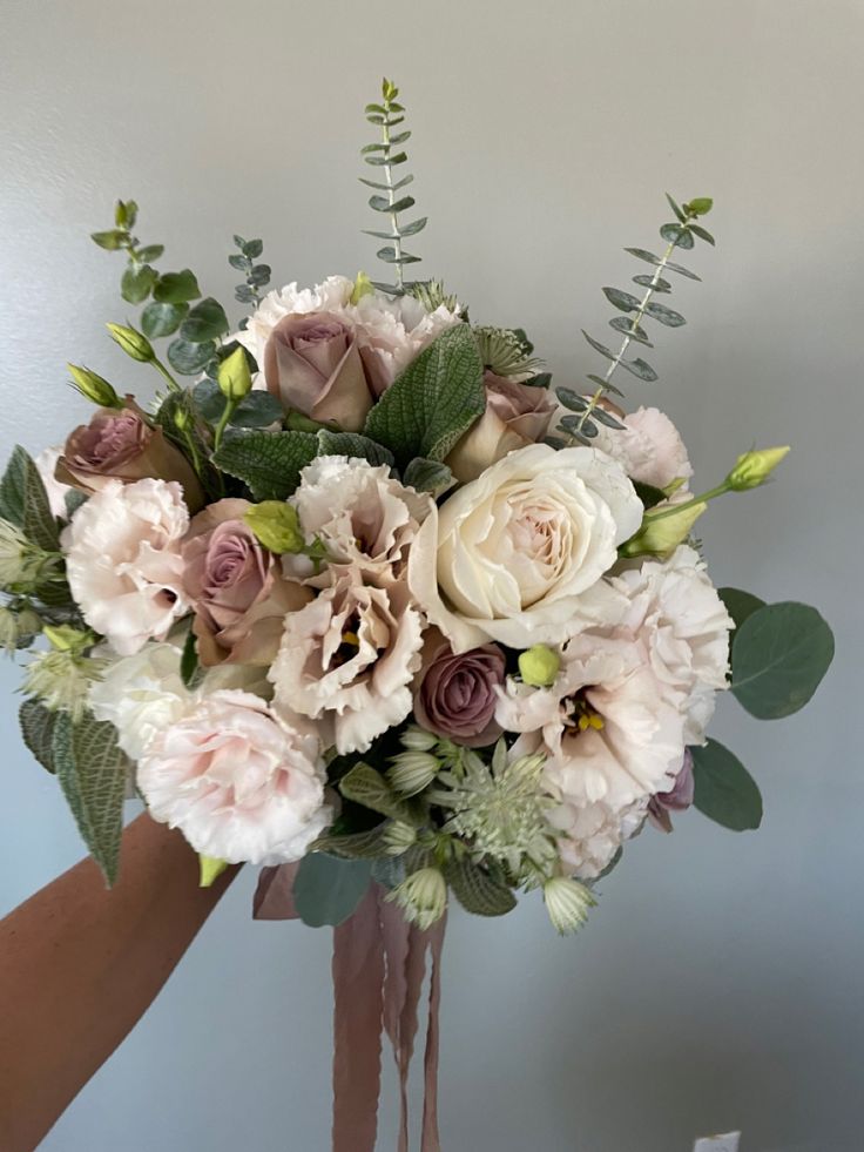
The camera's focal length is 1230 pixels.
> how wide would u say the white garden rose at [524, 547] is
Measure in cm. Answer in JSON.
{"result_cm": 9.5}
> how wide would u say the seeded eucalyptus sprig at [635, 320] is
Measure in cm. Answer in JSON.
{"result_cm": 3.7}
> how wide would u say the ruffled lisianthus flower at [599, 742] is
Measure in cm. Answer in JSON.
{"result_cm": 6.7}
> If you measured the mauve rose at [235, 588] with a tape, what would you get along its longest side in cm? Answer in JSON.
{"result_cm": 6.5}
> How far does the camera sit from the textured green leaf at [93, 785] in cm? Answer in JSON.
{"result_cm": 51.0}
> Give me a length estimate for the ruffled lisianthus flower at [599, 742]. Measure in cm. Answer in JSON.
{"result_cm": 9.4}
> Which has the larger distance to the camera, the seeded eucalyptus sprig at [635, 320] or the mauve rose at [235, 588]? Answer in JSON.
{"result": "seeded eucalyptus sprig"}
